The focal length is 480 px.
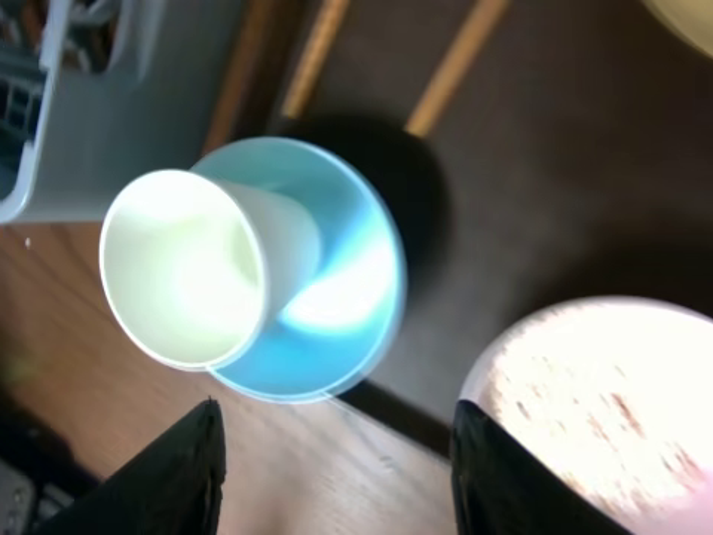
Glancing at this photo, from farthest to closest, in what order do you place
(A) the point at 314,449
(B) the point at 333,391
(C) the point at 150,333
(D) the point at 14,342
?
(D) the point at 14,342 > (A) the point at 314,449 > (B) the point at 333,391 > (C) the point at 150,333

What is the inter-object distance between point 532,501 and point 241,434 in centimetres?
25.8

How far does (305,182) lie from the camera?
0.701 ft

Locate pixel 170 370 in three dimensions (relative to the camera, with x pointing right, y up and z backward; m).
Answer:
(-0.118, -0.065, -0.299)

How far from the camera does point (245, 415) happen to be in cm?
28.9

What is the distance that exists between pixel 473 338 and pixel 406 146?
10.0 centimetres

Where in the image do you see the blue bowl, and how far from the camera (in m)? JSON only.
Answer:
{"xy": [336, 297], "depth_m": 0.249}

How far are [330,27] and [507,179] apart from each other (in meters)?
0.113

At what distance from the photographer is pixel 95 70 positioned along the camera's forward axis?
0.190 m

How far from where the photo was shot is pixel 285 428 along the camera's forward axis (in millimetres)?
284

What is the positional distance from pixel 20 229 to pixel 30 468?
165mm

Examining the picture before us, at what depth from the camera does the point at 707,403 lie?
7.66 inches

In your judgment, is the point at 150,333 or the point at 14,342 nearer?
the point at 150,333

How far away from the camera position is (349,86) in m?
0.239

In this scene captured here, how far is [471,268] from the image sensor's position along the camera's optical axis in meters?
0.238

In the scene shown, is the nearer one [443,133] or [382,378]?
[443,133]

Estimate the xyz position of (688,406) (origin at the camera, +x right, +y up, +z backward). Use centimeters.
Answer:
(13.4, -5.6, -20.0)

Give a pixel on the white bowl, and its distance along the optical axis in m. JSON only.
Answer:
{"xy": [646, 416], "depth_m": 0.211}

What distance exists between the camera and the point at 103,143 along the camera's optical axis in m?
0.204

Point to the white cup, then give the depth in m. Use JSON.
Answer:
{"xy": [181, 268], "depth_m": 0.204}
